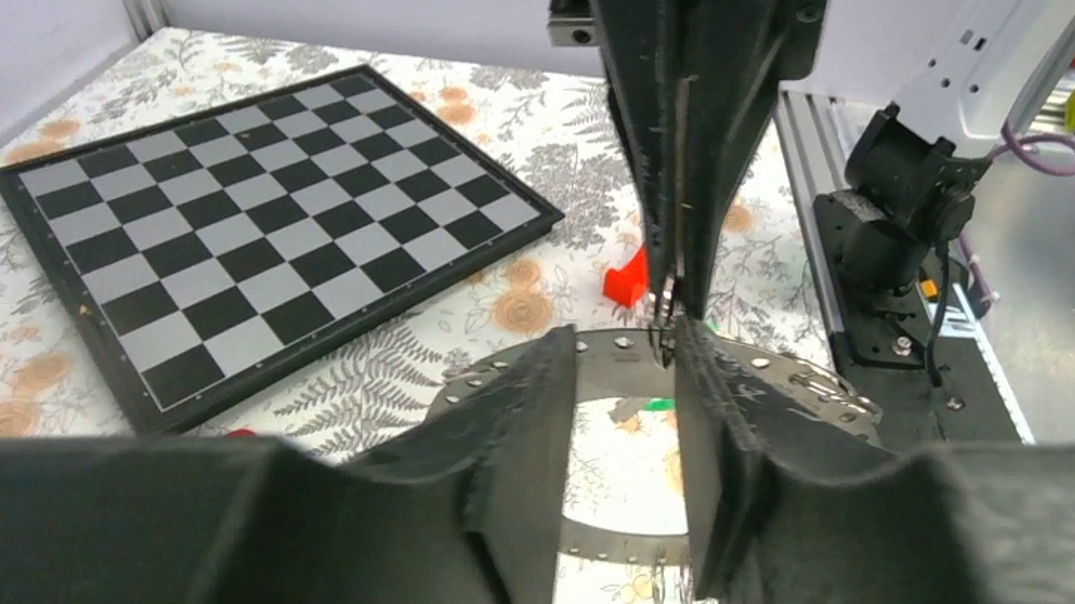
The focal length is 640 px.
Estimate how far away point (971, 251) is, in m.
0.582
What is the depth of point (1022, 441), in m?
0.444
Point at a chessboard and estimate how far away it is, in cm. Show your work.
Location: (241, 232)
Edge pixels: (68, 314), (434, 116)
Apparent size = √((434 − 68)² + (314 − 116)²) = 416 px
Real size ≈ 31.8 cm
Depth = focal length × real size / apparent size = 640 × 31.8 / 416 = 48.9 cm
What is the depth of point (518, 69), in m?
0.746
